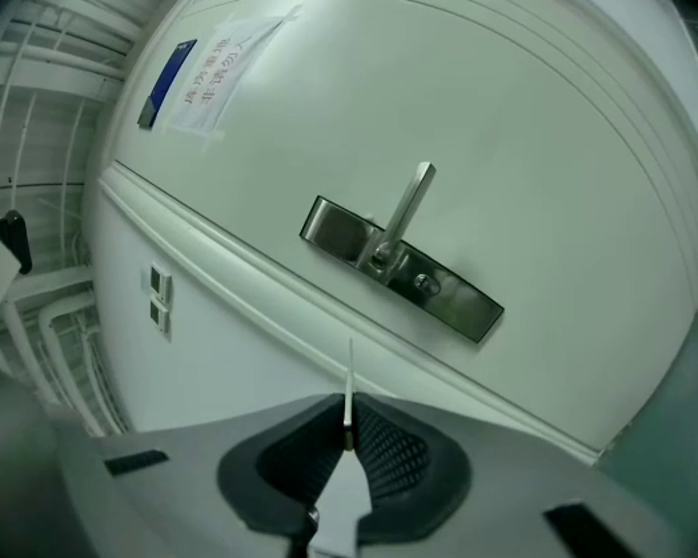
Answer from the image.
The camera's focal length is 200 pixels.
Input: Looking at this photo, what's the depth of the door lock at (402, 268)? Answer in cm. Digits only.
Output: 27.5
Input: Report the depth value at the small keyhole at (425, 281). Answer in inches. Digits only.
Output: 10.7
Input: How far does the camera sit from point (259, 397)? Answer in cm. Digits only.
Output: 40.2
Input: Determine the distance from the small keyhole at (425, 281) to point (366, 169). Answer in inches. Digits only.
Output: 7.1
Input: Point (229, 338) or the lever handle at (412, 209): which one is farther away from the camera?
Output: point (229, 338)
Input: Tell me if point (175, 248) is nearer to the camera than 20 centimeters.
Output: No
